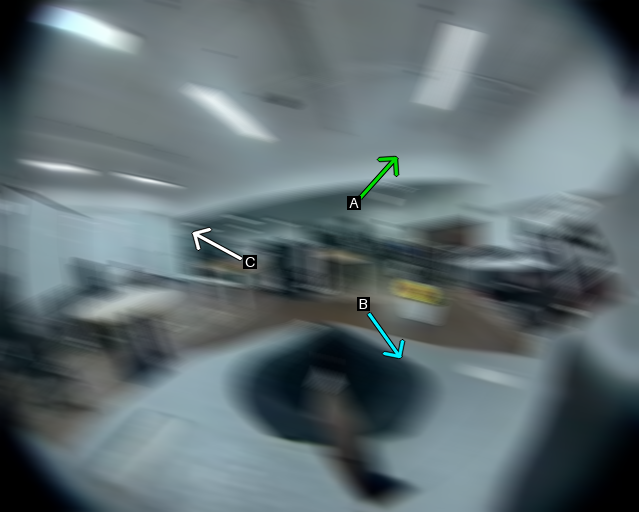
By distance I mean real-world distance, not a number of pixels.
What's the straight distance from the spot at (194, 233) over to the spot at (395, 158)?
641 cm
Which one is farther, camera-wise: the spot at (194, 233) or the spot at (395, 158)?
the spot at (194, 233)
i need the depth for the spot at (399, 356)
6 cm
